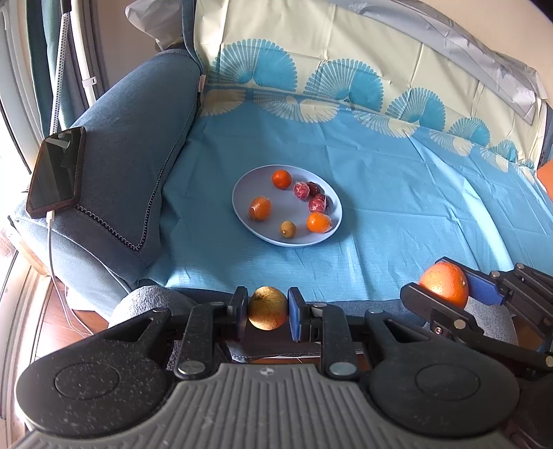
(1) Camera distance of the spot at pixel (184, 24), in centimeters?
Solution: Its depth is about 53.8 centimeters.
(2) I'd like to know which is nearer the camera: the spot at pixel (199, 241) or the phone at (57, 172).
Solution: The phone at (57, 172), it seems.
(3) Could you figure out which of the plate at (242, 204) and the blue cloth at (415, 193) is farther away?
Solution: The blue cloth is farther.
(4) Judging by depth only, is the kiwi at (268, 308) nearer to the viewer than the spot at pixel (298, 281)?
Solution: yes
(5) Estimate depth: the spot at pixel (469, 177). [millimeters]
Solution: 637 millimeters.
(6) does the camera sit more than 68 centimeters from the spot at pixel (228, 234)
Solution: no
